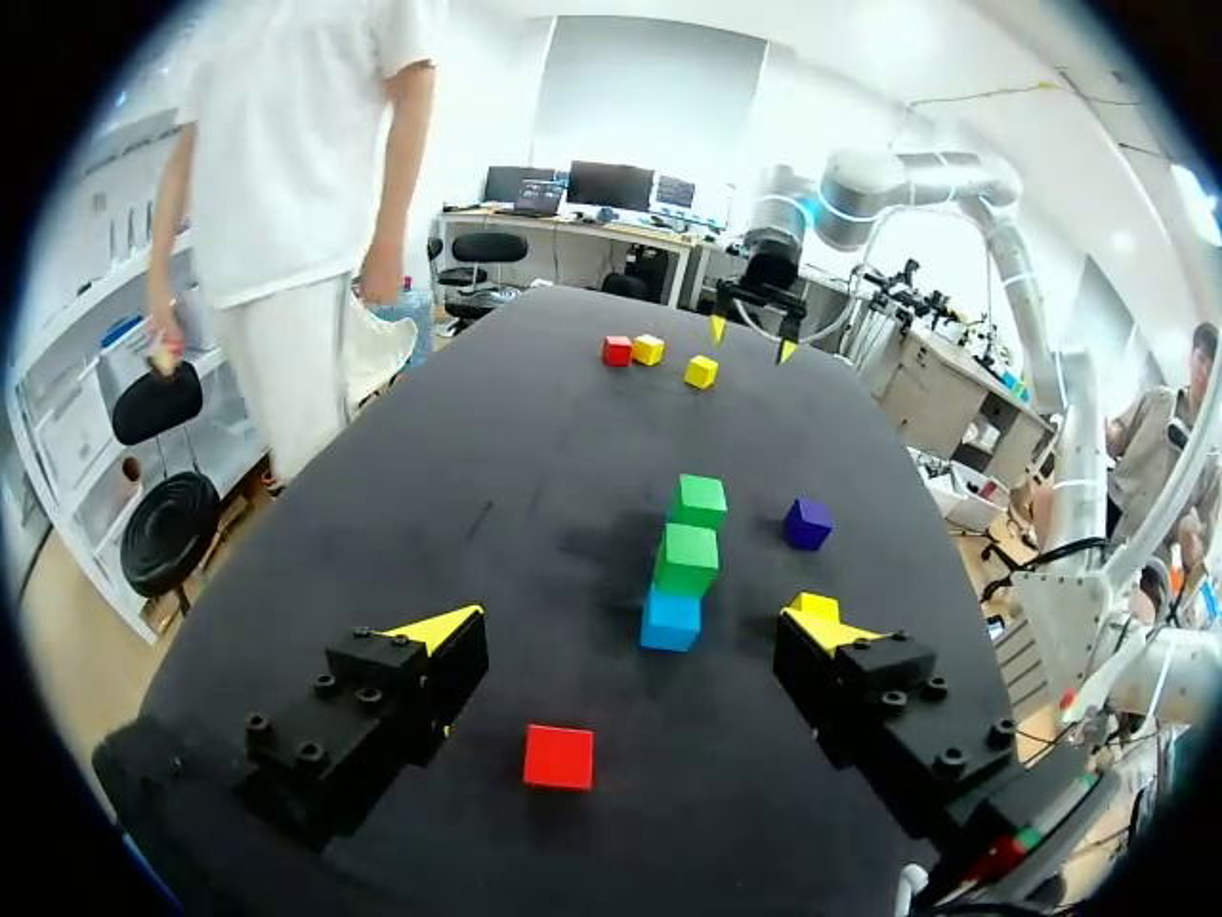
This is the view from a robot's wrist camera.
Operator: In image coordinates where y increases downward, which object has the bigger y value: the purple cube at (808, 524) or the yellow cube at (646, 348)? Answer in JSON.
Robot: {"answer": "the purple cube"}
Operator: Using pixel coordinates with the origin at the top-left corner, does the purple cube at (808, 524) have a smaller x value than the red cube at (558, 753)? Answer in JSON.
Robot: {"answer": "no"}
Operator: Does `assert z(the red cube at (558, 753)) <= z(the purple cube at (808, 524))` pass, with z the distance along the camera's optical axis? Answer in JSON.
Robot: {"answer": "yes"}
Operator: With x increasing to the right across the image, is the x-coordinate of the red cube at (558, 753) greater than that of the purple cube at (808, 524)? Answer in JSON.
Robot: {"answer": "no"}
